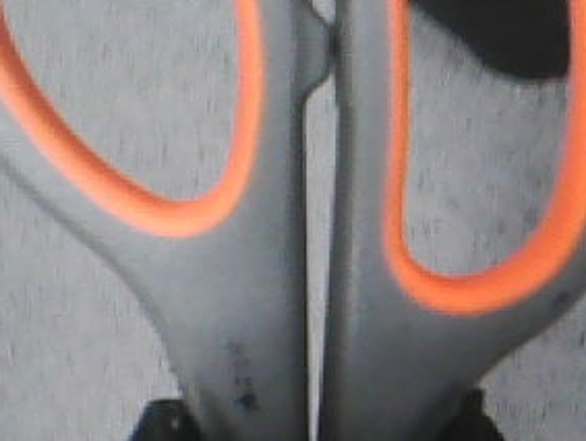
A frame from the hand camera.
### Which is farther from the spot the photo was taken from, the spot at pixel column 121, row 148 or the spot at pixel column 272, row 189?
The spot at pixel column 121, row 148 is further.

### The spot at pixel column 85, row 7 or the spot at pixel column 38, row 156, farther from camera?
The spot at pixel column 85, row 7, I'd say.

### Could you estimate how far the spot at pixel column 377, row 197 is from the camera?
4.1 inches, roughly.

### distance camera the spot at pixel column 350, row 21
Looks like 4.0 inches.

